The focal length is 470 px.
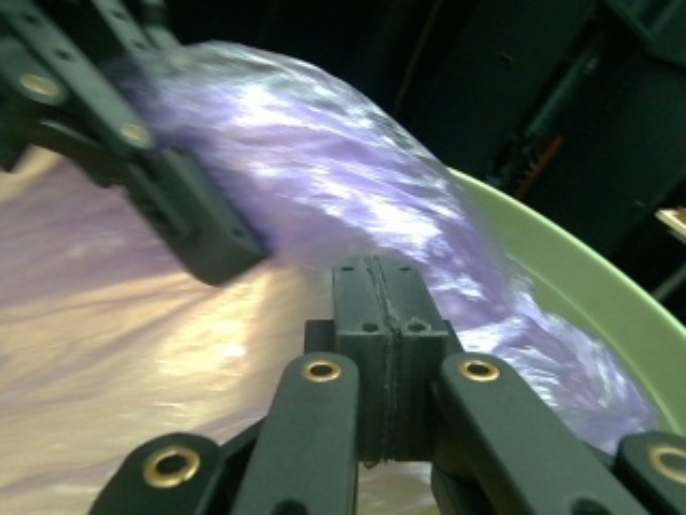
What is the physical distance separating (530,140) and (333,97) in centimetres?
203.5

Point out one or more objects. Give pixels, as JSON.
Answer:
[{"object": "film", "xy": [339, 174]}]

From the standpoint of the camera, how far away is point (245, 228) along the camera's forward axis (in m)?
0.113

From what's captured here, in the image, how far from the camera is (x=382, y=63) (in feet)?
4.950

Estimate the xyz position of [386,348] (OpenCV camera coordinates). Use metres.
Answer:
(0.008, 0.016, 0.081)

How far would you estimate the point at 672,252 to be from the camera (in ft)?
5.395

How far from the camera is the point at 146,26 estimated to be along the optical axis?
0.140 meters

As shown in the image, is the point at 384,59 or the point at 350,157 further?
the point at 384,59

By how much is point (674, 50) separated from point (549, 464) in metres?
2.151

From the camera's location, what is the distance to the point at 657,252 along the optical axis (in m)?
1.674

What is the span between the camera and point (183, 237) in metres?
0.101

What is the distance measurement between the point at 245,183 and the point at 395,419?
0.227 ft

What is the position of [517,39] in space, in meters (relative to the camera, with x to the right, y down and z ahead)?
(0.535, -0.668, 1.436)

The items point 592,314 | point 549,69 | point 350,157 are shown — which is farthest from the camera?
point 549,69

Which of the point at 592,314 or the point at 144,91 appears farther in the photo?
the point at 592,314

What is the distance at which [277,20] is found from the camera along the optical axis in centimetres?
137.9

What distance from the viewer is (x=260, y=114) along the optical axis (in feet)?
0.443

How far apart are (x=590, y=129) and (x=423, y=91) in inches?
26.83
